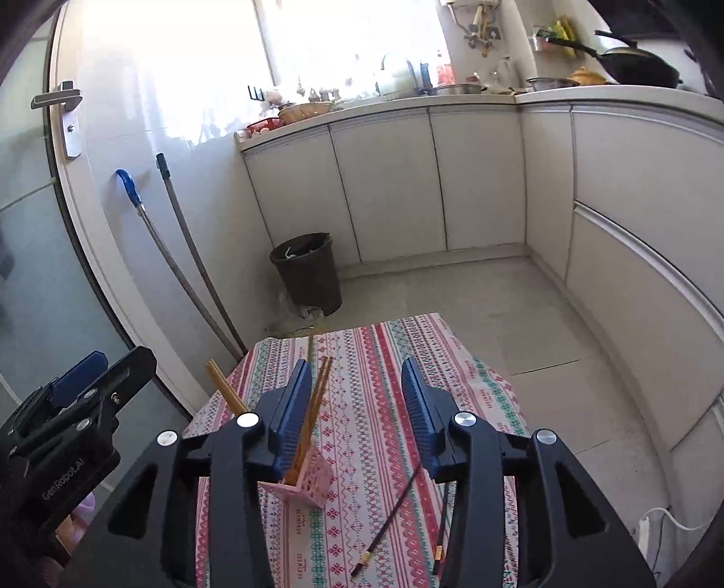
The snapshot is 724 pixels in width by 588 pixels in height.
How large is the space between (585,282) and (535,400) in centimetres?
44.0

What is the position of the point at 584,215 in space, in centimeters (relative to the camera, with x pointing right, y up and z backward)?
(71.3, 26.1, -62.9)

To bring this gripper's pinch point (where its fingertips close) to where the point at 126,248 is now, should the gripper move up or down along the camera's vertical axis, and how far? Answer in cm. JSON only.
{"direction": "up", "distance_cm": 15.6}

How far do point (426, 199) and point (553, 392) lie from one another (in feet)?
2.911

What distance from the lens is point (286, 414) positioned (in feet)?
0.270

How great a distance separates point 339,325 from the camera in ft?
3.598

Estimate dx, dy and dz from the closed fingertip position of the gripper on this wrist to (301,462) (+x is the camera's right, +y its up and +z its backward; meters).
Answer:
(-0.072, -0.170, -0.176)

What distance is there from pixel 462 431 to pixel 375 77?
173.6cm

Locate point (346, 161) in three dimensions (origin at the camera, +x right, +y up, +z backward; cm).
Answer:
(-4.5, 56.3, -105.0)

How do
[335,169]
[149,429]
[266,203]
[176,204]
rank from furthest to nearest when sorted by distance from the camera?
1. [266,203]
2. [335,169]
3. [176,204]
4. [149,429]

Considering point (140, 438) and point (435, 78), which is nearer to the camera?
point (140, 438)

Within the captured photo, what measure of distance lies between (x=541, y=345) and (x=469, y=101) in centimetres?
95.3

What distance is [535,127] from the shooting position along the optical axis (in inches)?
29.57

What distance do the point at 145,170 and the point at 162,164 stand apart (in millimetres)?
114

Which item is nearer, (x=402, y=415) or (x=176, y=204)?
(x=402, y=415)

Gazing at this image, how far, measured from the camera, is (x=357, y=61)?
4.082 ft

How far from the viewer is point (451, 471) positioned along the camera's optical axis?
0.063 m

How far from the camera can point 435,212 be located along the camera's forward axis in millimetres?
1140

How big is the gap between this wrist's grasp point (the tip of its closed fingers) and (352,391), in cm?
36.7

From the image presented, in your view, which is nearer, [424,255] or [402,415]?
[402,415]

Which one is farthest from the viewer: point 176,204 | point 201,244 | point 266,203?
point 266,203

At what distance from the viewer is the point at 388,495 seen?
1.011 ft

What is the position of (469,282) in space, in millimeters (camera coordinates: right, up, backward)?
(486, 71, -1147)

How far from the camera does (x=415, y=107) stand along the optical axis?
893 mm

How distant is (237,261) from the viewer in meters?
0.994

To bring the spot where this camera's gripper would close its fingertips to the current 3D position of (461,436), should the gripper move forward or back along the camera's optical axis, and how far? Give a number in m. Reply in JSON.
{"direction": "back", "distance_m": 0.059}

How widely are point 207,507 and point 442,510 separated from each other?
361 millimetres
